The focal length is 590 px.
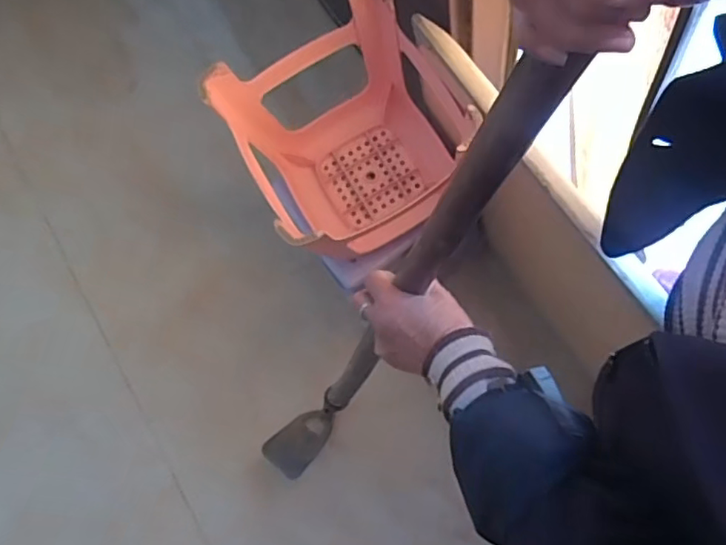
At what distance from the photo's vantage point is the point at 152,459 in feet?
3.805

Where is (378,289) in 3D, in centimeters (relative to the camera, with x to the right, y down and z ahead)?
(1.5, 1.4, 48.1)

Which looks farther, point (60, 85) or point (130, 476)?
point (60, 85)

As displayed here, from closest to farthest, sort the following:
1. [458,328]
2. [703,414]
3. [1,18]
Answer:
1. [703,414]
2. [458,328]
3. [1,18]

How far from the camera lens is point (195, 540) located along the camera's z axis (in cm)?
113.0

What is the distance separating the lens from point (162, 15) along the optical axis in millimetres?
1496

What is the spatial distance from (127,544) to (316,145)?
0.812m

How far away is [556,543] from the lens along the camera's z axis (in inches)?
12.03

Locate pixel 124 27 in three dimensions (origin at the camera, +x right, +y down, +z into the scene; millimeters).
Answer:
(-580, -607, 1501)

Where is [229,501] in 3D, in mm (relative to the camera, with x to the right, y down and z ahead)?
(-239, 419, 1127)

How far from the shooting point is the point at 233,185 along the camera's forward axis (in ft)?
4.057

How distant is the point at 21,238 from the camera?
1.379 metres

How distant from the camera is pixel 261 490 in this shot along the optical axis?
1.124 metres

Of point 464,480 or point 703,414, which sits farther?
point 464,480

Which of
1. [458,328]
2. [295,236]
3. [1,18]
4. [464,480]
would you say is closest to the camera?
[464,480]

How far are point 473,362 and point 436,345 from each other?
0.032 meters

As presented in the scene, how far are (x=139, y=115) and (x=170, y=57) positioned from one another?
17.1cm

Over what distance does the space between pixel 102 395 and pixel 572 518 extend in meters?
1.072

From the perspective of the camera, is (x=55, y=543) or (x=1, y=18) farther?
(x=1, y=18)

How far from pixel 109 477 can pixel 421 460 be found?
0.585 m

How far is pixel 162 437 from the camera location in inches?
45.80

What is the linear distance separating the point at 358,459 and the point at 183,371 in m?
0.382

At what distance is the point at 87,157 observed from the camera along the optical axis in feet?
4.637
